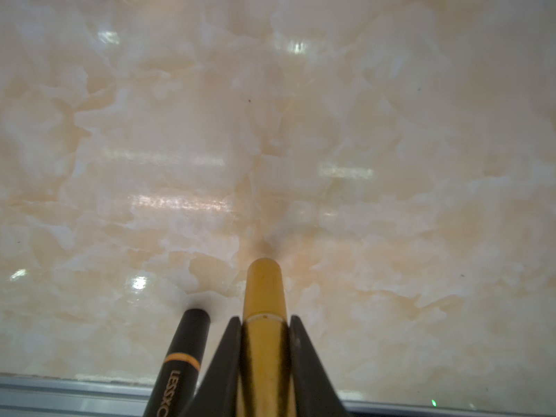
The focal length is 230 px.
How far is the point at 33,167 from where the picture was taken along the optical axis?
11.1 cm

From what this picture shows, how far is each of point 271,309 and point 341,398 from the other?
148 mm

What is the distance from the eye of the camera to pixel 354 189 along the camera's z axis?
0.120 meters

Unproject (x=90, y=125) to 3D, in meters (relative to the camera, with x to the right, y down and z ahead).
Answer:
(-0.089, -0.036, 0.104)

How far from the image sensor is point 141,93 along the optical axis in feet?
0.324

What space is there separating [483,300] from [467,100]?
11.5 cm

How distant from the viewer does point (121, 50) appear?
0.302 feet

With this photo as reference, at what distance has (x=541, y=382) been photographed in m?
0.183

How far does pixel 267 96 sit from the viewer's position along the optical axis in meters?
0.101

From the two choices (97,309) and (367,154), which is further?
(97,309)

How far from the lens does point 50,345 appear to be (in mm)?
163

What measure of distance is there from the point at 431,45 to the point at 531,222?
104 mm

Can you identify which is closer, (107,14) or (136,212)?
(107,14)

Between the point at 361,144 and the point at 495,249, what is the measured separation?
3.83 inches

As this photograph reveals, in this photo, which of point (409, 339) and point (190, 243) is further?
point (409, 339)

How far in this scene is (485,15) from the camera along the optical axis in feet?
0.302

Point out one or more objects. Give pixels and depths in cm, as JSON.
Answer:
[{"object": "black tube", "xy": [179, 360], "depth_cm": 12.1}, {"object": "counter", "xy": [408, 145], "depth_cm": 11.1}]

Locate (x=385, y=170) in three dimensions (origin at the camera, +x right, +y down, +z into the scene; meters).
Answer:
(0.052, -0.018, 0.116)
